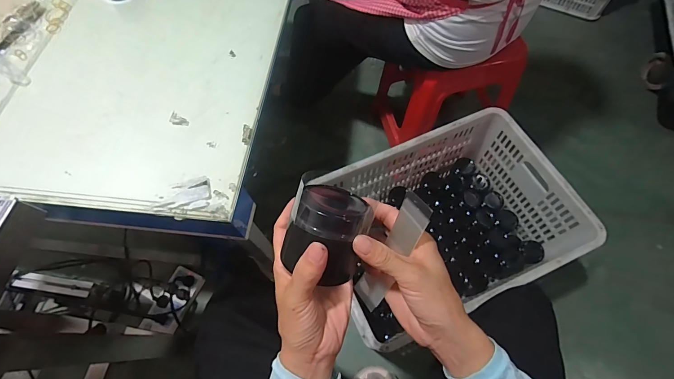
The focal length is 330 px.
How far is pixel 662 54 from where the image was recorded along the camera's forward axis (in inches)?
43.68

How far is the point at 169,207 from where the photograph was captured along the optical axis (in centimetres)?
52.2

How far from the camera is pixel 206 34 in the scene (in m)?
0.673

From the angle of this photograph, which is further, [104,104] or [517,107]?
[517,107]

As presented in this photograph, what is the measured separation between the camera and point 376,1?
0.780m

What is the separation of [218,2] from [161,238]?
71.6 cm

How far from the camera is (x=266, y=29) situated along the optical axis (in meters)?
0.672

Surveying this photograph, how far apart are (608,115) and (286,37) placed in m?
1.113

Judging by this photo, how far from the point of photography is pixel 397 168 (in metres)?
0.935

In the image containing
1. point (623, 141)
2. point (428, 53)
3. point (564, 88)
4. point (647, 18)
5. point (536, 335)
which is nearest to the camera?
point (536, 335)

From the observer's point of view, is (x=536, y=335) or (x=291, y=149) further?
(x=291, y=149)

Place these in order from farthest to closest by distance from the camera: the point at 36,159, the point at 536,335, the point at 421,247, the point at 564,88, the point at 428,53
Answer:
1. the point at 564,88
2. the point at 428,53
3. the point at 36,159
4. the point at 536,335
5. the point at 421,247

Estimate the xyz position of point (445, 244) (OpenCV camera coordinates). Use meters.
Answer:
(0.312, 0.159, 0.942)

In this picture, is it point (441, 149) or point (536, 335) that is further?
point (441, 149)

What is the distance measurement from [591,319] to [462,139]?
64.3 centimetres

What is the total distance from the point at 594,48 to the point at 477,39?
86.5 cm

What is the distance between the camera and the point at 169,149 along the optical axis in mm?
564

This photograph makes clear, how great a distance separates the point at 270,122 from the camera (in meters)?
1.198

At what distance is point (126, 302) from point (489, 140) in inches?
47.16

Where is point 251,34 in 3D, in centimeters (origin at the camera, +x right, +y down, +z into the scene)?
(-17.2, -31.2, 67.0)

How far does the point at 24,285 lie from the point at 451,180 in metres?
1.245

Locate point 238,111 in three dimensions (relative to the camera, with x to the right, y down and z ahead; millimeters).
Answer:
(-177, -140, 599)

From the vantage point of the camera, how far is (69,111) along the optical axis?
0.600 meters
